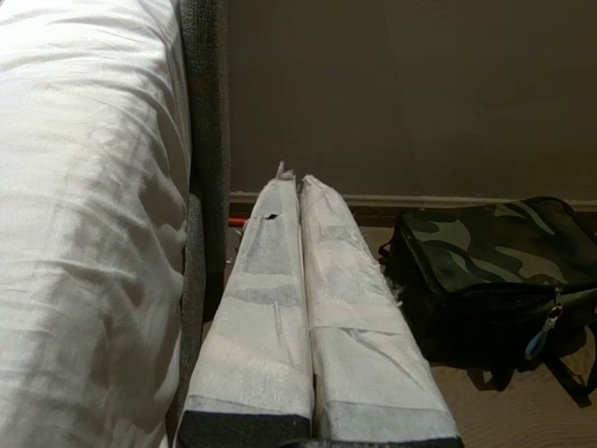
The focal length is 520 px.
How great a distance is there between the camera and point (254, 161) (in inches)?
39.81

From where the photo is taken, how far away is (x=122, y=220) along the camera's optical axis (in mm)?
319

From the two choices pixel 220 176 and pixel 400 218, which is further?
pixel 400 218

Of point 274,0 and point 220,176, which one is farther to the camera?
point 274,0

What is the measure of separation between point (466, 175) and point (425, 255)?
31.1 centimetres

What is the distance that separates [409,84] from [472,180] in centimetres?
26.8

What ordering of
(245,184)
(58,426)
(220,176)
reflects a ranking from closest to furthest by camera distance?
(58,426), (220,176), (245,184)

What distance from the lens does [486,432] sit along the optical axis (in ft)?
2.64

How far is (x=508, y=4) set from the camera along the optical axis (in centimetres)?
83.2

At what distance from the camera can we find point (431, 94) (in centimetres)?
93.3

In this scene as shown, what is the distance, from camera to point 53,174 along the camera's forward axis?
0.30 m

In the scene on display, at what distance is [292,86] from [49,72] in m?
0.57

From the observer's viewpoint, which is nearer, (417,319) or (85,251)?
(85,251)

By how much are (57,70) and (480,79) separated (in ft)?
2.45

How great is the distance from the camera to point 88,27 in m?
0.44

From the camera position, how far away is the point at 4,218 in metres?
0.26

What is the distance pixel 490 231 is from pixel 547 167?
282 millimetres

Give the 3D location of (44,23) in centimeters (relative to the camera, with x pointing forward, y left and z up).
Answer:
(42.6, 22.1, 17.5)

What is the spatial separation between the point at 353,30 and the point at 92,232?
26.54 inches

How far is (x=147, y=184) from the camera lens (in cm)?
37.9

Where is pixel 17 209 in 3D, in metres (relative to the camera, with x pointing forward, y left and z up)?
(0.268, 0.154, 0.008)

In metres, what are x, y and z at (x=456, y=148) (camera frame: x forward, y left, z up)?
(1.013, -0.297, 0.145)

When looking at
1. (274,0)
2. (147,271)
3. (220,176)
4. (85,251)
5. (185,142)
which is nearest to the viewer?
(85,251)
